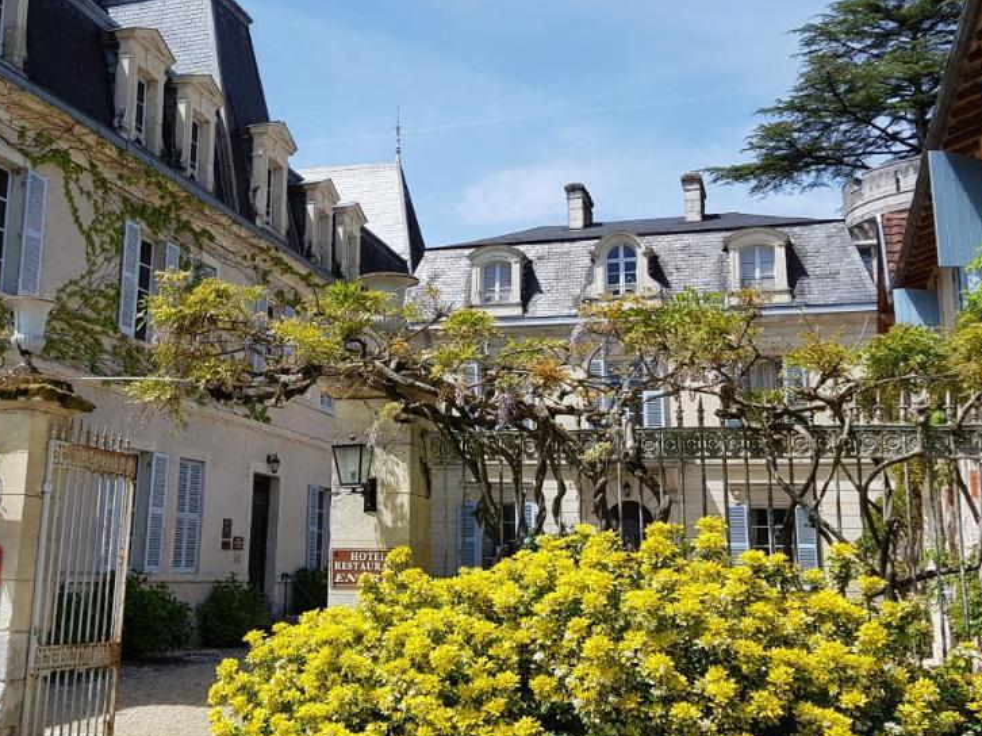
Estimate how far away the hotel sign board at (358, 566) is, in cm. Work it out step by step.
Opposite edges: (330, 564), (383, 564)
Physical size ≈ 36.9 cm
Apparent size = 383 - 330 = 53 px
Focal length ≈ 1230 px
Distance from the camera = focal length × physical size / apparent size = 1230 × 36.9 / 53 = 856.4 cm
